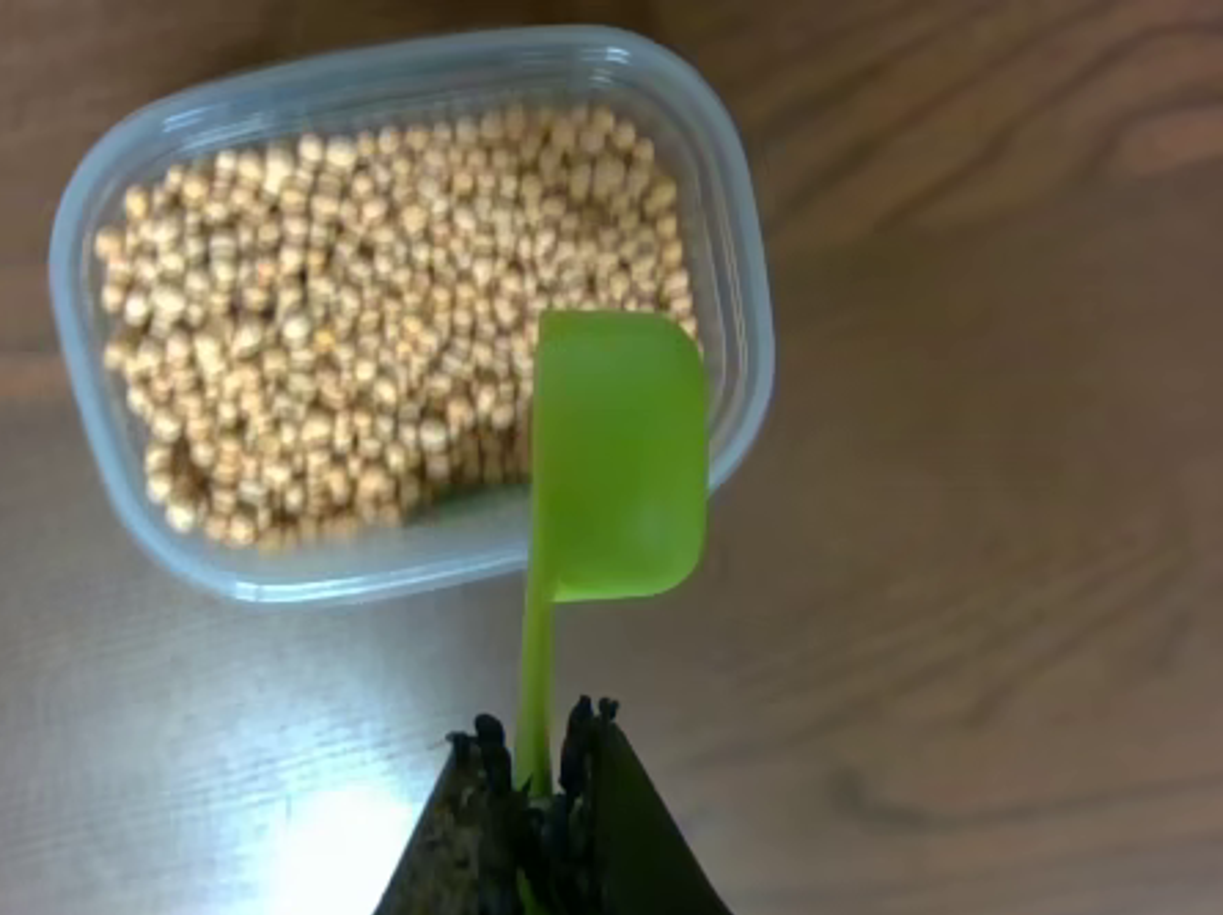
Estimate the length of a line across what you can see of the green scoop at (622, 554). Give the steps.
Actual span ≈ 2.1 cm
Edges: (531, 551), (699, 558)
Span in pixels = √((699 − 531)² + (558 − 551)²) = 168 px
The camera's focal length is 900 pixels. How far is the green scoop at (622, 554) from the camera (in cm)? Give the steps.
Depth = focal length × actual span ÷ span in pixels = 900 × 2.1 ÷ 168 = 11.2 cm
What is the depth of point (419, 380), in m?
0.23
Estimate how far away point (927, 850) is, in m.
0.33
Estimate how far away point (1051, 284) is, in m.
0.30
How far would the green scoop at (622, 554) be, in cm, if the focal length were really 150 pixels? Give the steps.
Depth = focal length × actual span ÷ span in pixels = 150 × 2.1 ÷ 168 = 1.9 cm
